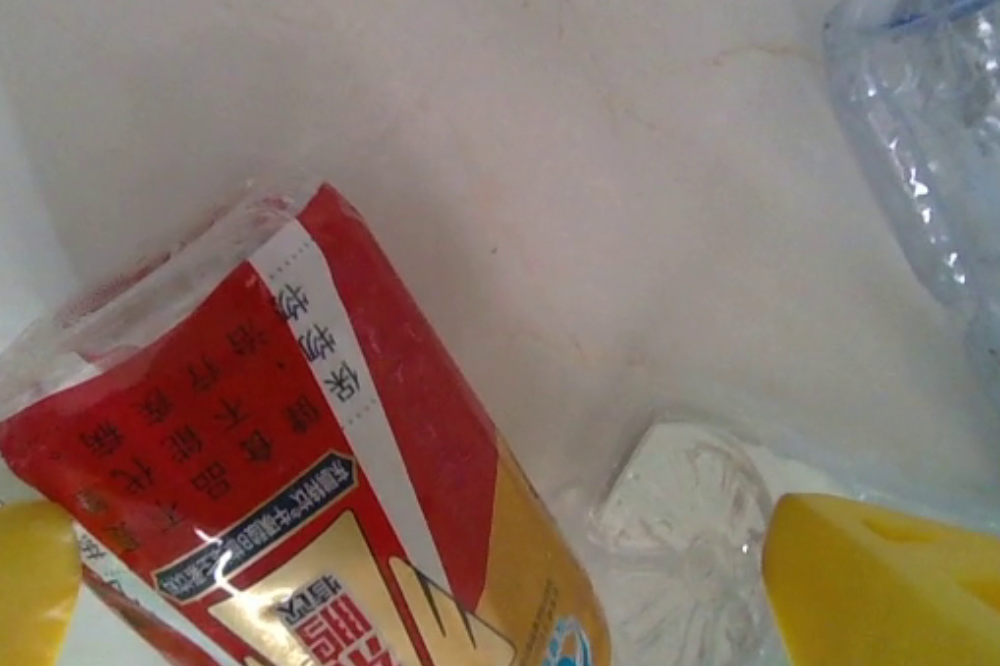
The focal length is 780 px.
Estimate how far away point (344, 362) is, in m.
0.095
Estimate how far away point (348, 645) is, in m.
0.097
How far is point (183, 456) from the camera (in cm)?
8.8
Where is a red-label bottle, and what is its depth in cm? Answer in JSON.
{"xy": [340, 505], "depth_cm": 9.4}
